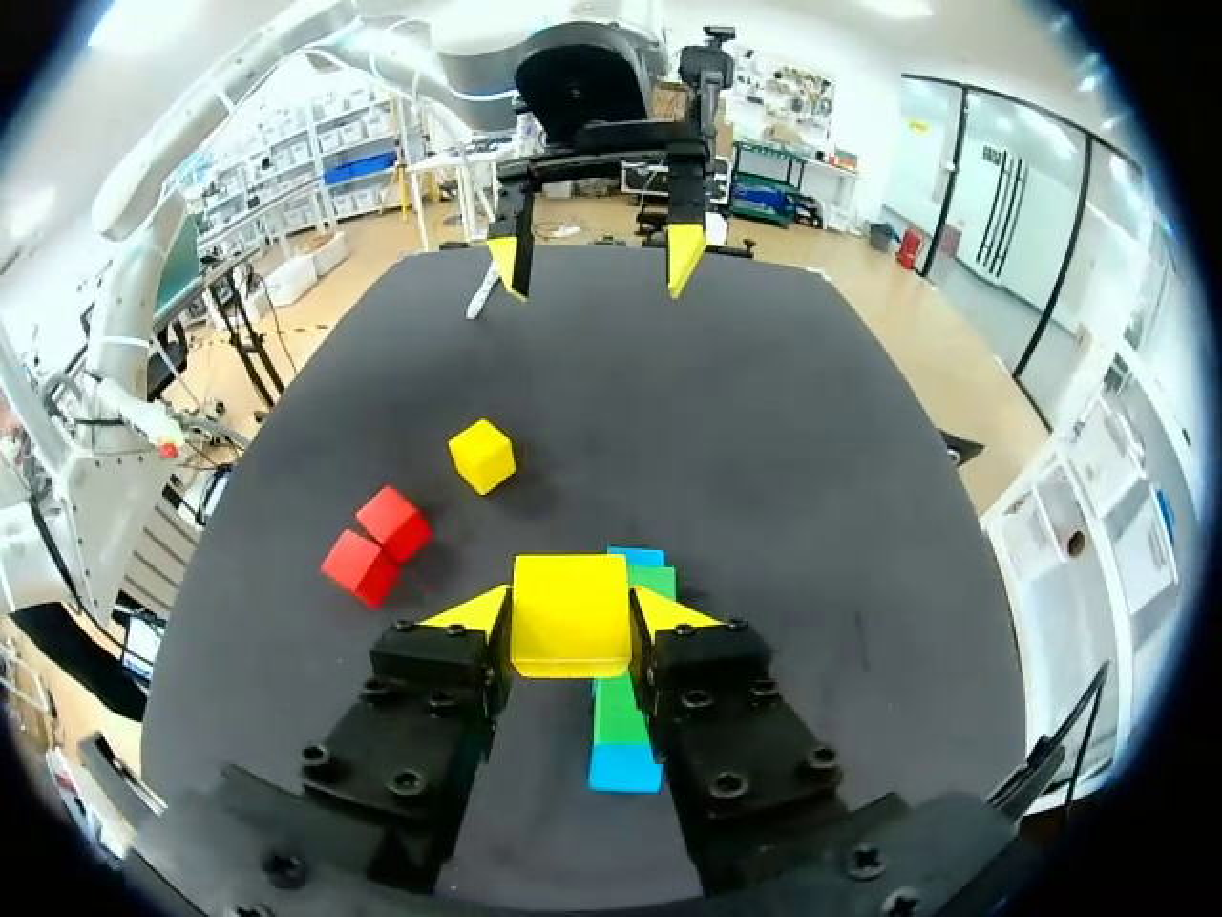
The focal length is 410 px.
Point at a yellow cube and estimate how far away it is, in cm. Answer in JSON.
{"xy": [482, 449], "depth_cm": 24.7}
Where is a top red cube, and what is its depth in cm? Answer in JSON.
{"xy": [388, 516], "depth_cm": 21.3}
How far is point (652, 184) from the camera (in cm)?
293.1
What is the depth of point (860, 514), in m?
0.24
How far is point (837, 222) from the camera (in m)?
3.27
